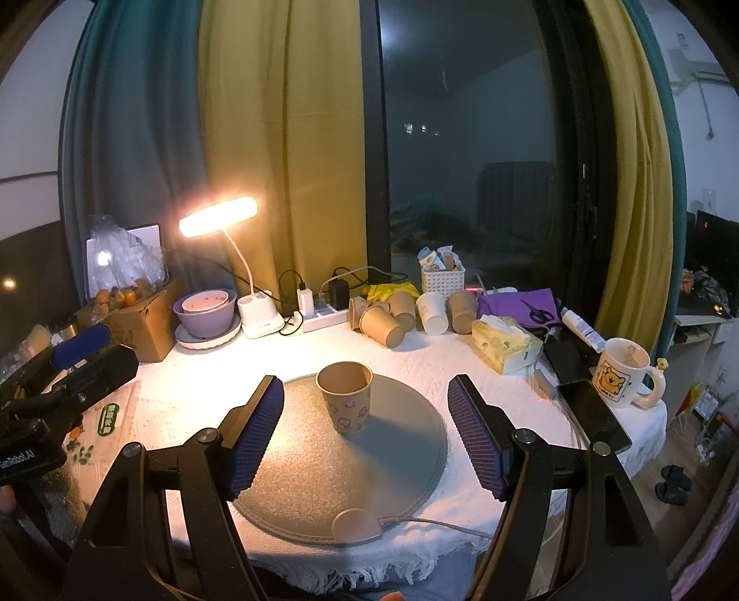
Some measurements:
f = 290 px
### If this photo were rotated 180 degrees, which would then sit nearer the bottom edge, the lit desk lamp at pixel x=216, y=216 or the cup at pixel x=345, y=401?
the lit desk lamp

### If x-coordinates increased from the right edge toward the left edge, would the cup at pixel x=345, y=401 have a lower x-coordinate than the lit desk lamp at pixel x=216, y=216?
yes

### Want the tissue box at pixel x=505, y=345 closer to the image centre? Push it from which side, right or left?
right

### On a mirror-reversed display of this view, which side of the lit desk lamp at pixel x=216, y=216 would the cup at pixel x=345, y=401 show up on, left or right?
left

### After a horizontal flip of this frame, like a selfie preview, where would the tissue box at pixel x=505, y=345 appear: left or right?
left

